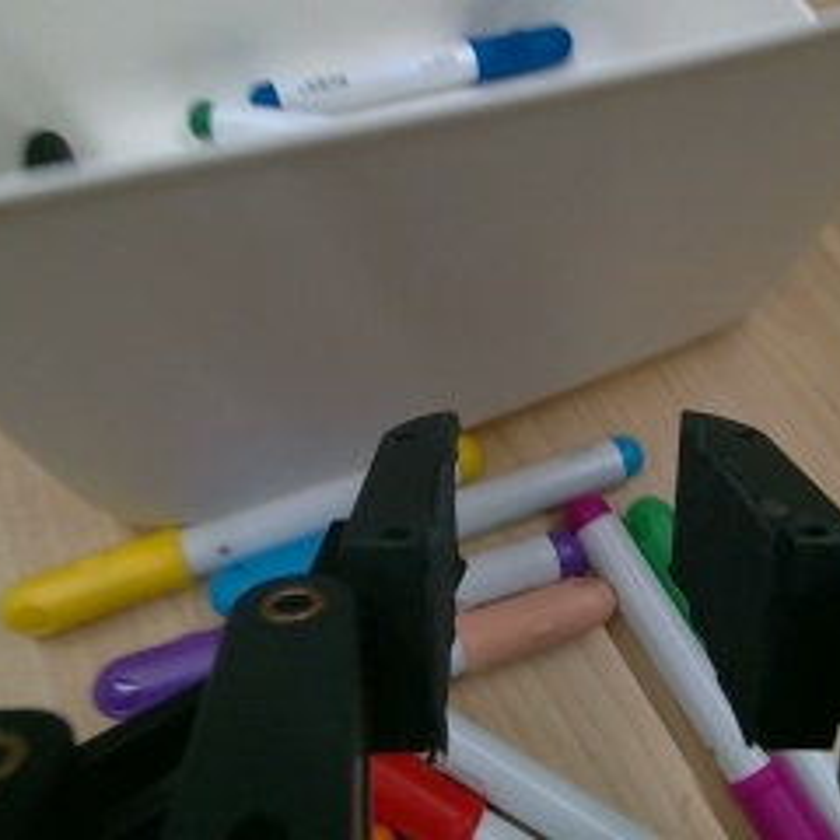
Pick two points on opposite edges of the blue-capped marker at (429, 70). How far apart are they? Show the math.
Actual size: about 12.8 cm
Edges: (261, 104), (573, 42)
Size in pixels = sqrt((573 - 261)^2 + (104 - 42)^2) = 318 px
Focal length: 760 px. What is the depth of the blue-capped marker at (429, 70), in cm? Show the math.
Depth = focal length * actual size / size in pixels = 760 * 12.8 / 318 = 30.6 cm
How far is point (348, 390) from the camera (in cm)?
17.8
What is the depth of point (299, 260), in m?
0.13
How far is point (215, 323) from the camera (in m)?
0.13
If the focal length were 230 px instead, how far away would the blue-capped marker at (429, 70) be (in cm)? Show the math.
Depth = focal length * actual size / size in pixels = 230 * 12.8 / 318 = 9.3 cm
